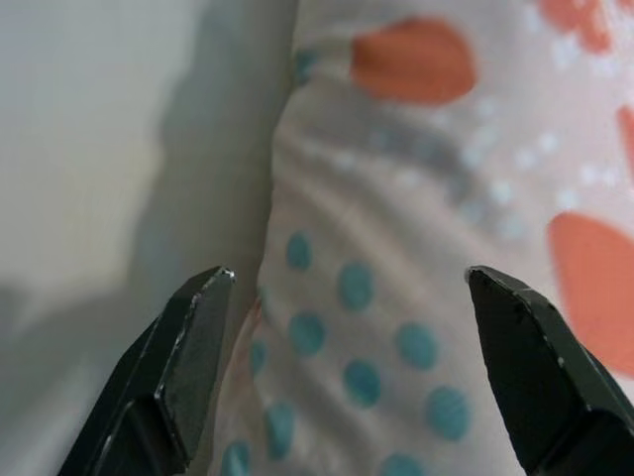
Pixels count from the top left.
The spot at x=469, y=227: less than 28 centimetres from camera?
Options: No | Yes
Yes
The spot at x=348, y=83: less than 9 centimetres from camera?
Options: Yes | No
No
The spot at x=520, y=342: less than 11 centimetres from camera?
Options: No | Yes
Yes
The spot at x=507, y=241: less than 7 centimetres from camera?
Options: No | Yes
No
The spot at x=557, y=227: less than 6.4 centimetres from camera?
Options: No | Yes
No
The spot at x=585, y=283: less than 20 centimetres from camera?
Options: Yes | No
Yes
